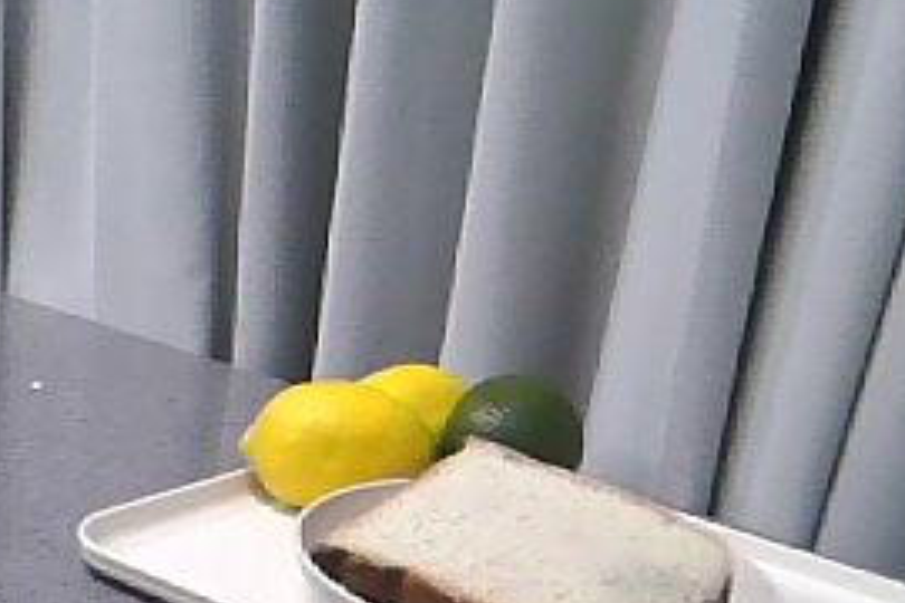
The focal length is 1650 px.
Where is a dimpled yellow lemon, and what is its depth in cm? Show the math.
Position in the image: (326, 437)
Opposite edges: (247, 458), (412, 413)
Span in pixels = sqrt((412 - 247)^2 + (458 - 413)^2) = 171 px
Physical span ≈ 8.0 cm
Distance from the camera = focal length * physical span / span in pixels = 1650 * 8.0 / 171 = 77.2 cm
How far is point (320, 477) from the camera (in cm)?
75.7
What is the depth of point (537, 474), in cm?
67.8
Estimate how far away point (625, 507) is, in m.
0.653
